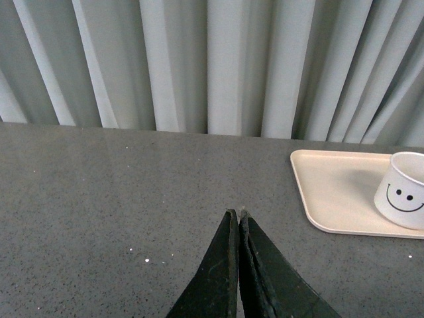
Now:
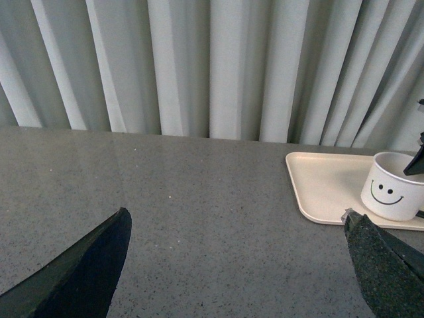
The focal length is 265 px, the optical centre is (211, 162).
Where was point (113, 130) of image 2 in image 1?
[104, 126]
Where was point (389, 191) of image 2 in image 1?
[409, 197]
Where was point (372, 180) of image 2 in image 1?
[389, 184]
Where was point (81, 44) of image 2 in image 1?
[66, 32]
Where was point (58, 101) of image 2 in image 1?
[44, 95]
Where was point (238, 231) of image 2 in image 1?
hidden
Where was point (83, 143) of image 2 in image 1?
[71, 140]
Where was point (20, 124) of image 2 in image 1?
[4, 120]
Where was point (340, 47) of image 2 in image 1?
[352, 33]
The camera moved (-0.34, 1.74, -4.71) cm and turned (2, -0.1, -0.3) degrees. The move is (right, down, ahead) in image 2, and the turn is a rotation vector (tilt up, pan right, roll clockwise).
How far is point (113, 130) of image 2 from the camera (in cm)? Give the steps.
Same point in image 1: (104, 126)
Lens distortion: small
Corrected for the turn = (104, 126) rotated by (-2, 0.1, 0.3) degrees = (105, 135)
Parallax in x = 105 - 113 = -8 px, too small to triangulate
Depth by eye ~ 71.7 cm
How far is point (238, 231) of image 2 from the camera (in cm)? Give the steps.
Same point in image 1: hidden, so can't triangulate
Depth by eye ~ 41.0 cm
